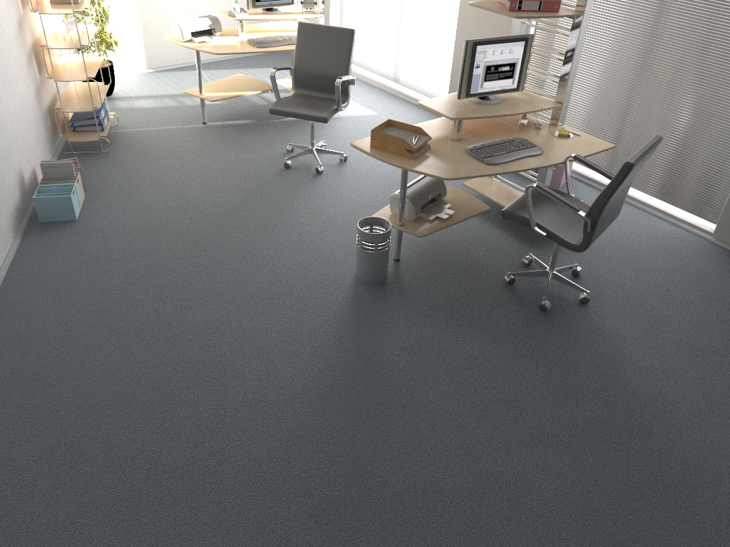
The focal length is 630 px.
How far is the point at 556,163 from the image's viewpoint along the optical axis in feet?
12.7

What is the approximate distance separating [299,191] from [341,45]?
124cm

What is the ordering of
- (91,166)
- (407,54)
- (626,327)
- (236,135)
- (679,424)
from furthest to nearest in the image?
(407,54), (236,135), (91,166), (626,327), (679,424)

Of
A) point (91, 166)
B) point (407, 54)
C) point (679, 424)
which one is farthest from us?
point (407, 54)

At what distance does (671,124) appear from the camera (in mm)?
4677

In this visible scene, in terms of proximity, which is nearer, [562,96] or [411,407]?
[411,407]

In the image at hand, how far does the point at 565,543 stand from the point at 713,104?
10.9 feet

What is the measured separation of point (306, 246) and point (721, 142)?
9.82 ft

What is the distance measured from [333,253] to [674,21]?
288cm

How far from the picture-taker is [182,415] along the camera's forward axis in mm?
3029

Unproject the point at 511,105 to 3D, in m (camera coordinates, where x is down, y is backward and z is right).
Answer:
(-1.11, -4.20, 0.97)

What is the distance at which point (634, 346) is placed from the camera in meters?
3.61

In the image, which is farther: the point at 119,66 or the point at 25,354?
the point at 119,66

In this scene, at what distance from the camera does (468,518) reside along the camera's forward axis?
2647 mm

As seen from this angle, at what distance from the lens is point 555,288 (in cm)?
405

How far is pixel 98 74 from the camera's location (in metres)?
6.21

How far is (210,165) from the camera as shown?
5.25m

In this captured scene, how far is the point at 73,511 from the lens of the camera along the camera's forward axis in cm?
258

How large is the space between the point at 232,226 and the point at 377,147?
1.25 meters

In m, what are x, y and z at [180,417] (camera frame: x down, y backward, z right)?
(0.69, -3.02, -0.88)

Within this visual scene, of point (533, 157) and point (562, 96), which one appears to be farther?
point (562, 96)

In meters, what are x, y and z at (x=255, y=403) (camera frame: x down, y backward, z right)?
(0.64, -3.11, -0.54)

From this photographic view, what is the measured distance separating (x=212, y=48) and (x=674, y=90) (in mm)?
3728
